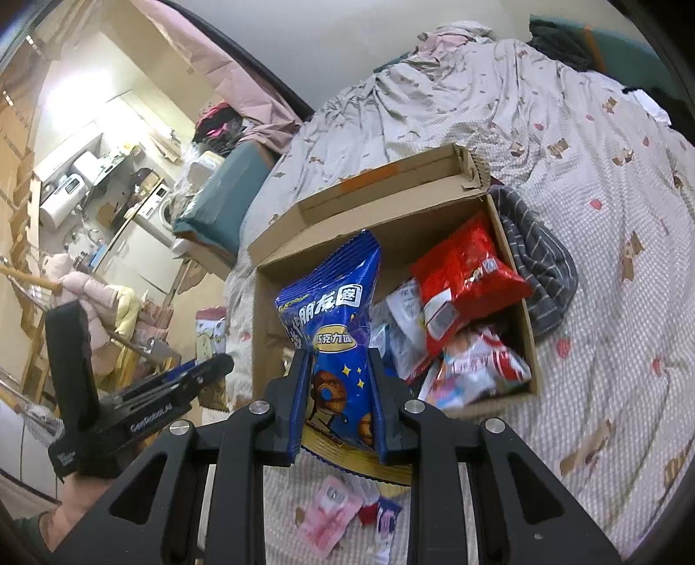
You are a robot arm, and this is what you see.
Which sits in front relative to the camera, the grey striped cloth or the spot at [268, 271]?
the grey striped cloth
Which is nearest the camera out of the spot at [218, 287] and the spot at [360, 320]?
the spot at [360, 320]
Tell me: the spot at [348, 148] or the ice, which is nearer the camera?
The camera can't see the ice from here.
